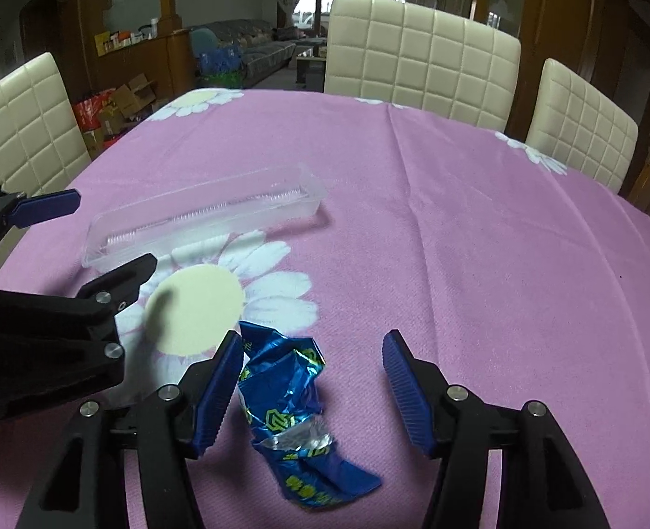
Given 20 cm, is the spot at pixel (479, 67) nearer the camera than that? Nope
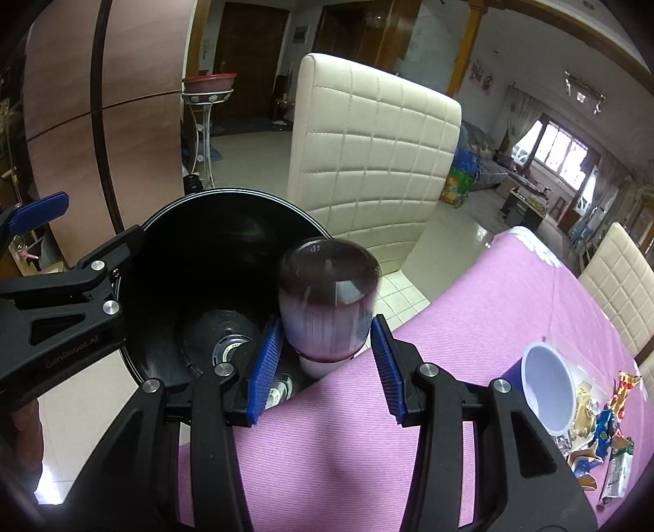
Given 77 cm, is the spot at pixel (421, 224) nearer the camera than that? Yep
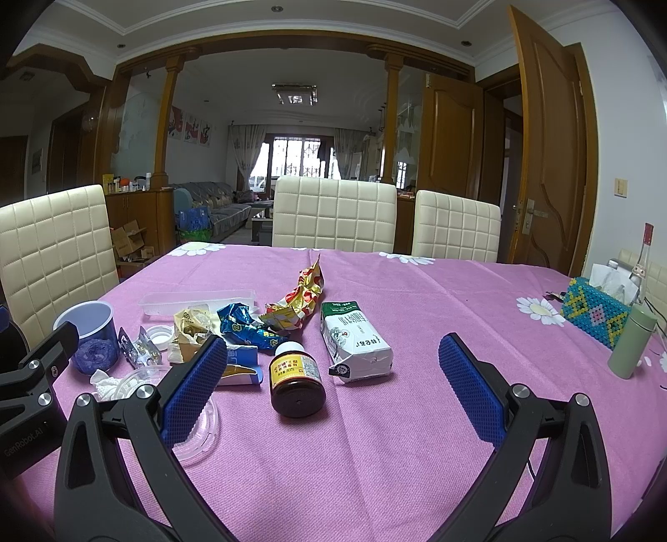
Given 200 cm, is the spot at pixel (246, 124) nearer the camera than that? Nope
